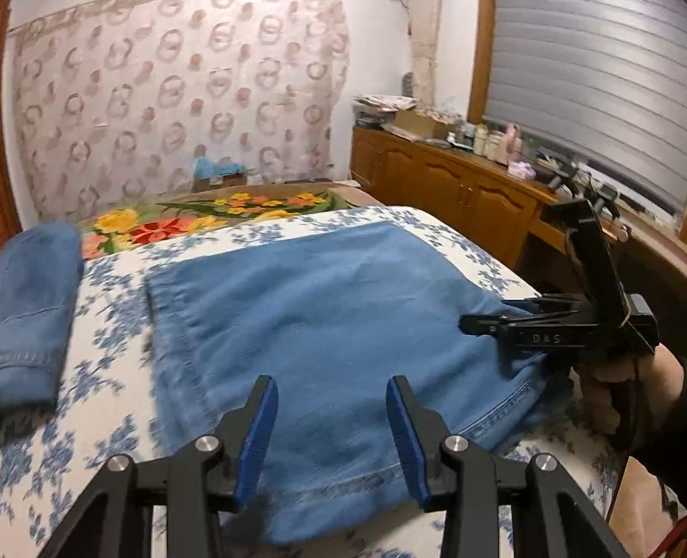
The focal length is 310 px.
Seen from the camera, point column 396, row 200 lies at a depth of 196.5 centimetres.
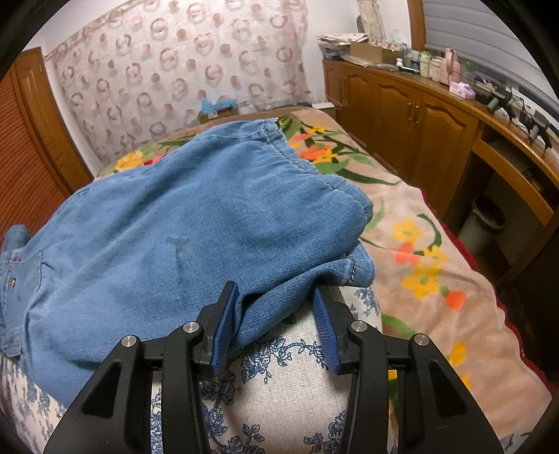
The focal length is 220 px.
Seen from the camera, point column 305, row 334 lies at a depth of 11.3 centimetres.
